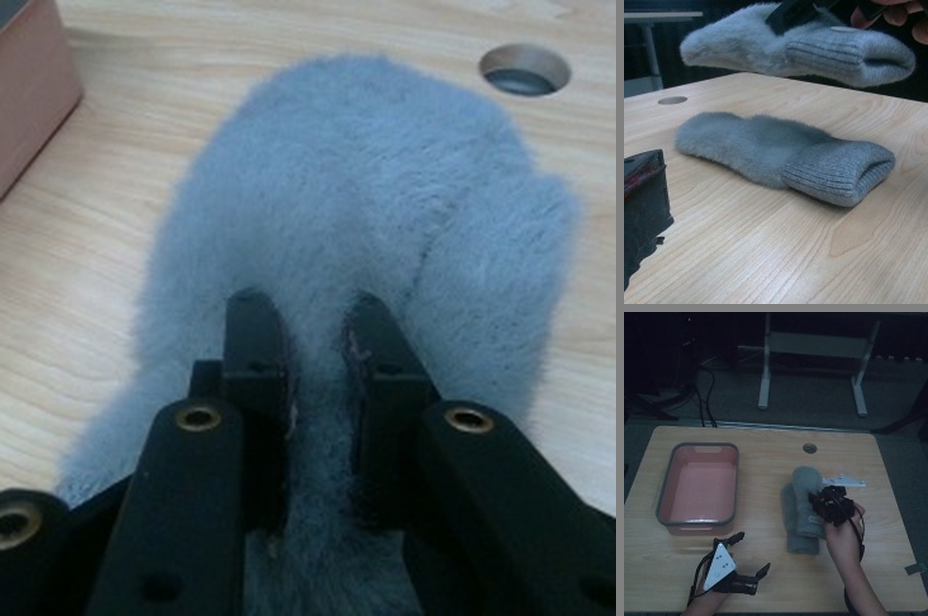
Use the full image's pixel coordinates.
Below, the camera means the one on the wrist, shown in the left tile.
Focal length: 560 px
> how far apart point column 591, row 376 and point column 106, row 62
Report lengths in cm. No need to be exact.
33 centimetres
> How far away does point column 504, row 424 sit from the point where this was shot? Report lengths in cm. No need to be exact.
7 centimetres
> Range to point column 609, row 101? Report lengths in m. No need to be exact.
0.32 metres
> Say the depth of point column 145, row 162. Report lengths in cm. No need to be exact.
30 centimetres
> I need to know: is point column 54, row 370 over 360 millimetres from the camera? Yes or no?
no
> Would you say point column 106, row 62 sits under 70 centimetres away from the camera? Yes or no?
yes
